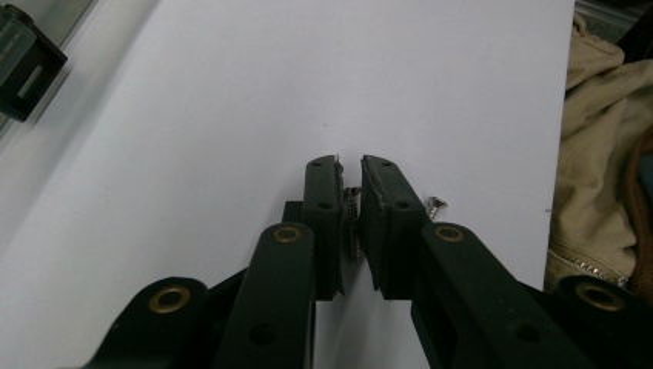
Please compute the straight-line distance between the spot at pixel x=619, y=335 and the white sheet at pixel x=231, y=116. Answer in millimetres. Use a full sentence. The actual distance between the spot at pixel x=619, y=335 and the white sheet at pixel x=231, y=116 is close to 116 millimetres.
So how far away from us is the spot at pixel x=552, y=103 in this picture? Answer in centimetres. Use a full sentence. The distance between the lens and the spot at pixel x=552, y=103 is 13.6 centimetres.
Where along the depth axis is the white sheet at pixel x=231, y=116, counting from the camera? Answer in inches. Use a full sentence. Relative to the camera, the white sheet at pixel x=231, y=116 sits at a depth of 4.8 inches.
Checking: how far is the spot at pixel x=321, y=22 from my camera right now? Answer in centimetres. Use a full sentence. In this image, the depth of the spot at pixel x=321, y=22 is roughly 13.6 centimetres.
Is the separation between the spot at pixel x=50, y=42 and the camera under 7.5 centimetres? No
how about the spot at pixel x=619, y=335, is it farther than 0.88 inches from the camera Yes
